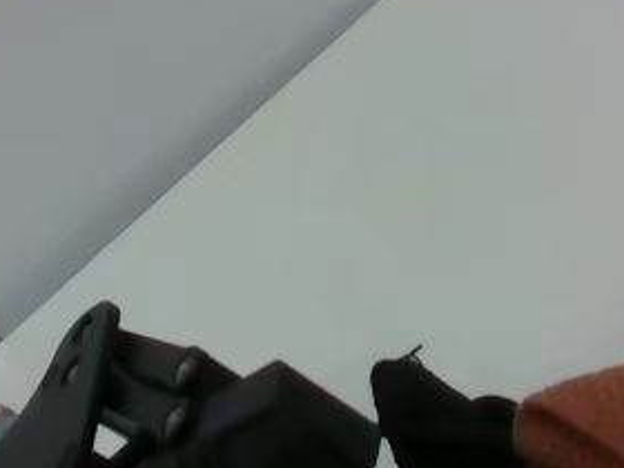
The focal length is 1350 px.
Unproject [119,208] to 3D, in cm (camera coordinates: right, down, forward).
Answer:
(-10.4, -1.4, 72.3)

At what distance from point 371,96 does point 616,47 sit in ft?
0.423

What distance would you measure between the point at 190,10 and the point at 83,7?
0.060 metres

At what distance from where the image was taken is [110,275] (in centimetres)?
69.6

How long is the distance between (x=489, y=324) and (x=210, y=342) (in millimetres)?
143

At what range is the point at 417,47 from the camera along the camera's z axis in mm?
688

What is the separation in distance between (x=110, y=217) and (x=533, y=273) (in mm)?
266

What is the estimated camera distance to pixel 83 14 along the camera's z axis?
65.9cm

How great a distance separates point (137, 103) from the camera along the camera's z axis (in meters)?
0.699

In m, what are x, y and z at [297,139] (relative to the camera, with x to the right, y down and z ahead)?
(-0.007, -0.049, 0.690)

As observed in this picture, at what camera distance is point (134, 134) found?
0.707 metres

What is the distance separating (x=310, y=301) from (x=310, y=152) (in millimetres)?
101

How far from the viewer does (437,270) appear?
576 millimetres

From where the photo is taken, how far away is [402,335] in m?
0.563

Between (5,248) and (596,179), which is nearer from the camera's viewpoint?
(596,179)

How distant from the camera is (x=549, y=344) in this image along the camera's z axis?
520mm

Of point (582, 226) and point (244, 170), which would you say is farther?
point (244, 170)

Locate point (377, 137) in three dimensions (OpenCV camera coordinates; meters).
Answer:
(0.032, -0.047, 0.656)

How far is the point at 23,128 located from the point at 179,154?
94mm

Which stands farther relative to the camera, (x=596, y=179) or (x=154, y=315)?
(x=154, y=315)

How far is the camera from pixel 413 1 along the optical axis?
0.716m
